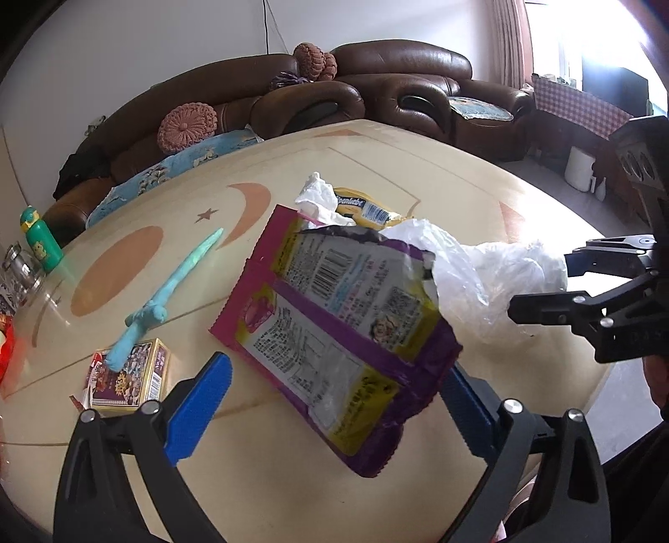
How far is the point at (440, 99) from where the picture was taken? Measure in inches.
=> I'd say 39.9 in.
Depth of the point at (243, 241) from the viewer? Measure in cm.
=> 26.1 cm.
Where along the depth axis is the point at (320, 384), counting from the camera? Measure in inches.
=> Depth: 4.6 in.
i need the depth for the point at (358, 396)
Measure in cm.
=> It's roughly 10.1 cm from the lens.
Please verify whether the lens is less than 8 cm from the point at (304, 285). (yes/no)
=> no
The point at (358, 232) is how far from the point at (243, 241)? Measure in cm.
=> I get 16.8 cm.
